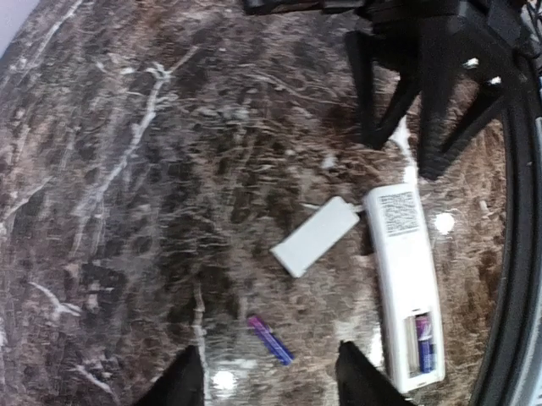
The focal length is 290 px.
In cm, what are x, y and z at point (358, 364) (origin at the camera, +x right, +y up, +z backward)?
(2.8, -4.7, -7.4)

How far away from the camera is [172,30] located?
26.1 cm

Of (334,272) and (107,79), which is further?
(107,79)

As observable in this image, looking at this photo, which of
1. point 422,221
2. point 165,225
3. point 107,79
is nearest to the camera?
point 422,221

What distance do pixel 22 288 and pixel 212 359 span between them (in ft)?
0.679

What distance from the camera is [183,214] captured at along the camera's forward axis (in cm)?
21.6

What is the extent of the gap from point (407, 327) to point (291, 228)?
109mm

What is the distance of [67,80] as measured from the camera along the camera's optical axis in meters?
0.262

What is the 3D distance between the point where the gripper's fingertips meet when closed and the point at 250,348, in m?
0.111

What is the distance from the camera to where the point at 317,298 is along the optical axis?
19.5cm

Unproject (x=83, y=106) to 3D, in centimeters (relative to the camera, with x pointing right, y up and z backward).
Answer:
(-18.6, 10.0, -24.9)

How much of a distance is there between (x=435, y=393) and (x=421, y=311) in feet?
0.275

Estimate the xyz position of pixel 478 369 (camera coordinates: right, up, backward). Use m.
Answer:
(0.179, -0.138, -0.169)

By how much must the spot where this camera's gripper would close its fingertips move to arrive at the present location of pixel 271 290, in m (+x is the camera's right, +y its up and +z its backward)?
(0.003, -0.007, -0.107)

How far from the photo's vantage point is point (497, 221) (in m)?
0.194

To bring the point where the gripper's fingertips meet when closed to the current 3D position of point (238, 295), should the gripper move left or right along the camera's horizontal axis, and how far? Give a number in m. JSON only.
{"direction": "left", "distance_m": 0.021}

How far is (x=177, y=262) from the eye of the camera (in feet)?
0.683

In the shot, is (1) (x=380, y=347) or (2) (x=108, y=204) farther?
(2) (x=108, y=204)

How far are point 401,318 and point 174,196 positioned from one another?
188mm

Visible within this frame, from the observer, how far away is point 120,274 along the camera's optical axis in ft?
0.686

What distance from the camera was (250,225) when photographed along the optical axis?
0.210 m

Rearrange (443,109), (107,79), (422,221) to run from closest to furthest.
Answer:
(443,109) < (422,221) < (107,79)

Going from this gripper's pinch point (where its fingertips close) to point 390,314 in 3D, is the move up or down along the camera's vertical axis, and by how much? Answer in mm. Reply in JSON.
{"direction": "down", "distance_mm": 20}

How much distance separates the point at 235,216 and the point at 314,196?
0.060 metres

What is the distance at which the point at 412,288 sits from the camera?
0.562 feet

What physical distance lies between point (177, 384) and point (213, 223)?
15.1 centimetres
